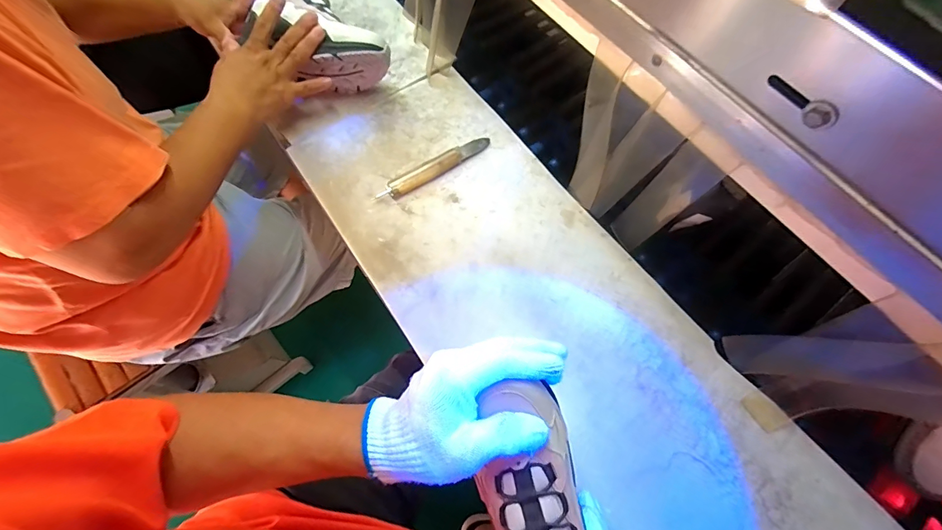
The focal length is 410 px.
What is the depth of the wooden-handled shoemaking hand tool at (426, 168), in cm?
57.8
